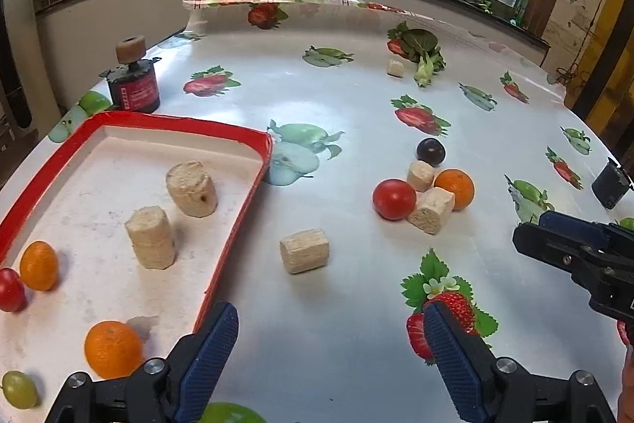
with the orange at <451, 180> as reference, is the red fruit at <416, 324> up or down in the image down
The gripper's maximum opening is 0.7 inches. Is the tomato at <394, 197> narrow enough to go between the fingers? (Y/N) N
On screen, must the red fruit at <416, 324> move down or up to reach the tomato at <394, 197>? up
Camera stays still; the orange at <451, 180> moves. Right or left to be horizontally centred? left
